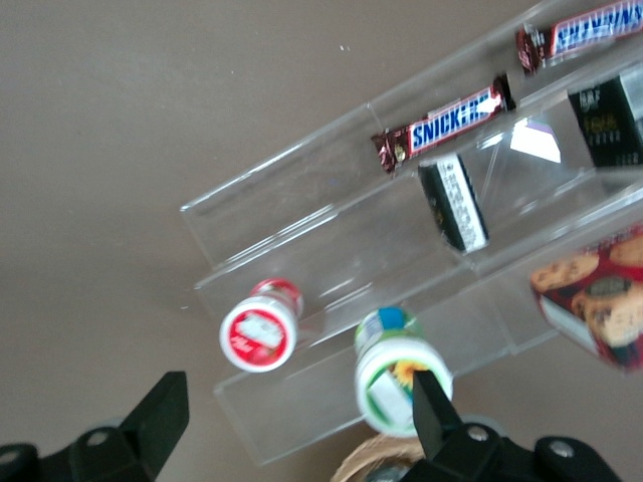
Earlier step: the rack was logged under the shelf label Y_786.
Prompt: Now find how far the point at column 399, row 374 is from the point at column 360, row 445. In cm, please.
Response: I'd say 31.6 centimetres.

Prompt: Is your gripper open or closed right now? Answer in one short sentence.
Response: My gripper is open.

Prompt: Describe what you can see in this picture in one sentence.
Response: A clear tiered rack on a plain grey-brown surface holds two chocolate bars, two small dark boxes, a red box with cookies pictured on it and two white-lidded containers, with black gripper fingers at the bottom edge.

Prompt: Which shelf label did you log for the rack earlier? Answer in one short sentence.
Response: The rack was logged under shelf label Y_786.

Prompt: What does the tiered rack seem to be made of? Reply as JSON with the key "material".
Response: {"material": "clear plastic"}

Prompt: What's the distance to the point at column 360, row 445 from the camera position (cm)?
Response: 47.7 centimetres, roughly.

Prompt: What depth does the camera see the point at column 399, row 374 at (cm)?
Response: Estimated at 21.7 centimetres.

